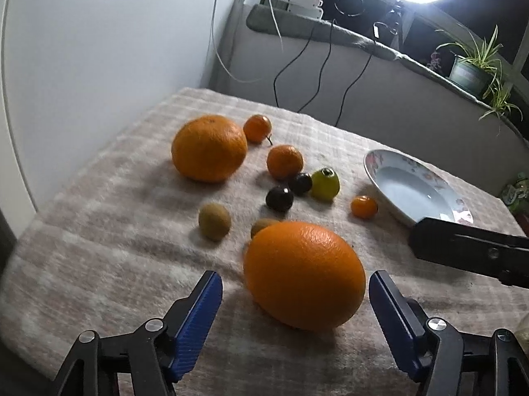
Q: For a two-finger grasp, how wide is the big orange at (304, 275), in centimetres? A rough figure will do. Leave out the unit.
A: 7
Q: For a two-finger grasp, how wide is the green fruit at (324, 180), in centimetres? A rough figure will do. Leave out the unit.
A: 3
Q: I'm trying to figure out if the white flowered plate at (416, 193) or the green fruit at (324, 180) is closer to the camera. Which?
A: green fruit
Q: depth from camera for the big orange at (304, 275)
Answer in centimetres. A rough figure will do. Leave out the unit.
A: 13
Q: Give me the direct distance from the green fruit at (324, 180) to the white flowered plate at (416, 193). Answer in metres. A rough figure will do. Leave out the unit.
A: 0.17
